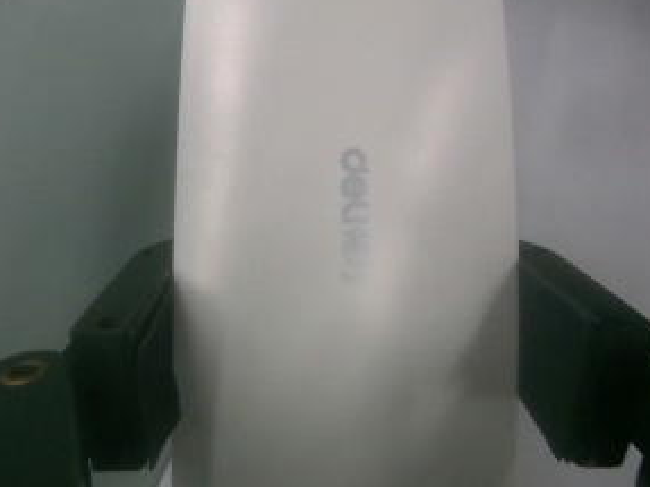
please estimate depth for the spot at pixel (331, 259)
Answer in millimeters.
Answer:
Close to 85 millimeters.
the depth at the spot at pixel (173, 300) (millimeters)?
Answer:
I'd estimate 84 millimeters.
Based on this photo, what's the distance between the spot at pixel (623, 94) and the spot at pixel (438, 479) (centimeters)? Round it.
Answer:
Estimated: 21 centimeters.
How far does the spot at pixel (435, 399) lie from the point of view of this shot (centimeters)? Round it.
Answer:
Roughly 8 centimeters from the viewpoint.
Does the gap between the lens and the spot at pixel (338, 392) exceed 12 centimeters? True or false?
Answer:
false
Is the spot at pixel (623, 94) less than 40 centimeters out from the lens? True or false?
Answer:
true
